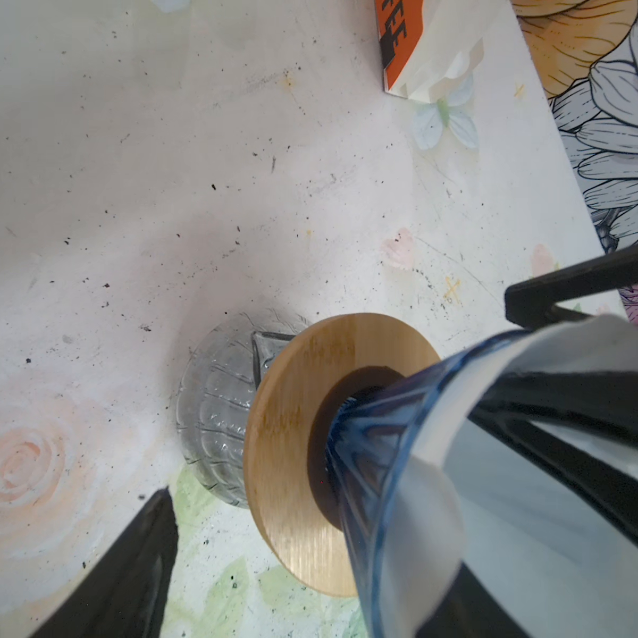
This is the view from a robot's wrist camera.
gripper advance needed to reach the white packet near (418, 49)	25.2 centimeters
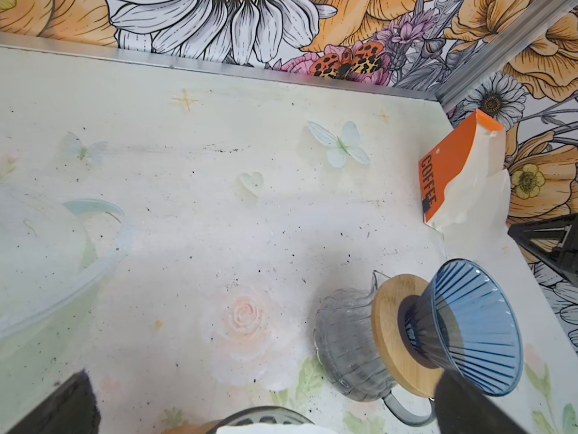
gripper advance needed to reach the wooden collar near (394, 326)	16.4 centimeters
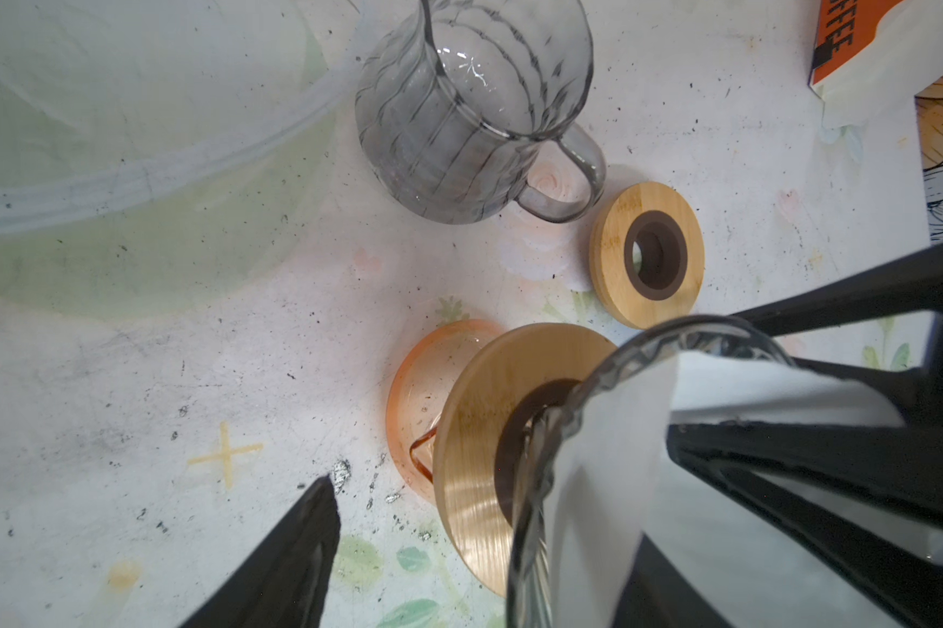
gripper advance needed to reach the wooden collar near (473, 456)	3.0 centimeters
